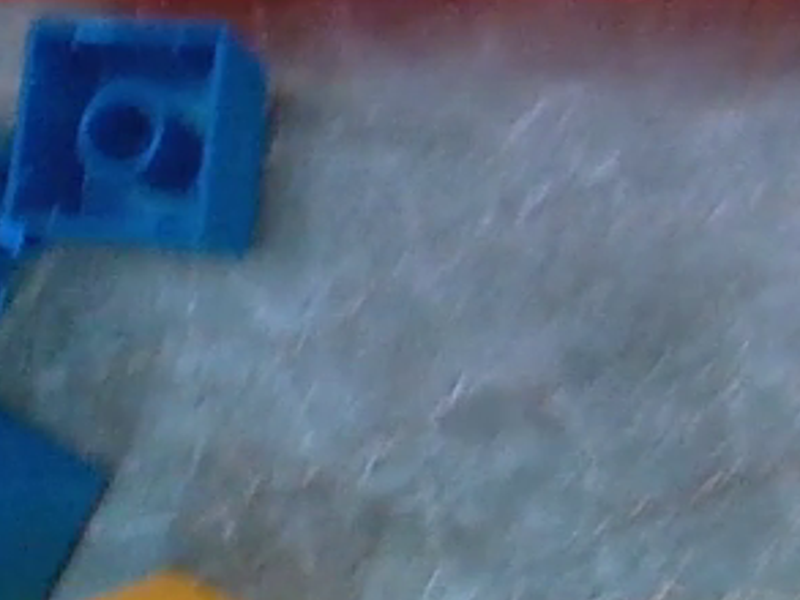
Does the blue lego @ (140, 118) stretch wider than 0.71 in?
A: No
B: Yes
B
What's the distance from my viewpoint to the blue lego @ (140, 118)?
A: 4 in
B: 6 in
B
